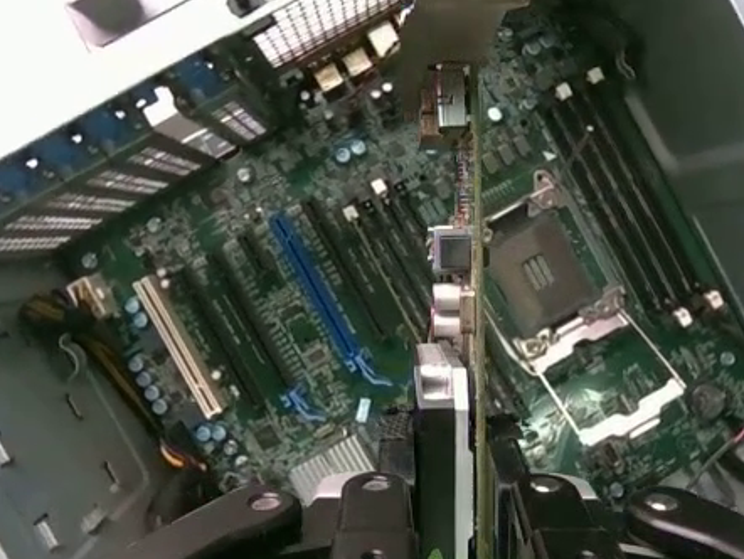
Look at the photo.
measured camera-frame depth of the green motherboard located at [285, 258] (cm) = 37.7
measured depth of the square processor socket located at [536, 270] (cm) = 38.2
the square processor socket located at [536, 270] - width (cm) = 4.8
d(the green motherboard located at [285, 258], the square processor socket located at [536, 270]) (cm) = 14.4
